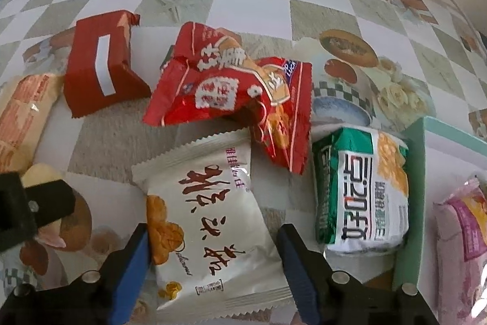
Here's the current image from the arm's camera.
Knock the small red packet at 209,77 into the green packet at 361,179: which way does the green packet at 361,179 go on camera, right or left?
A: left B: right
B

To crop the white packet at 213,251 out of the photo while keeping the green packet at 361,179, which edge should you trim from: top or bottom?
A: bottom B: top
A

Counting objects from the left edge of the photo, would the green packet at 361,179 be counted before the small red packet at 209,77?
A: yes B: no
B

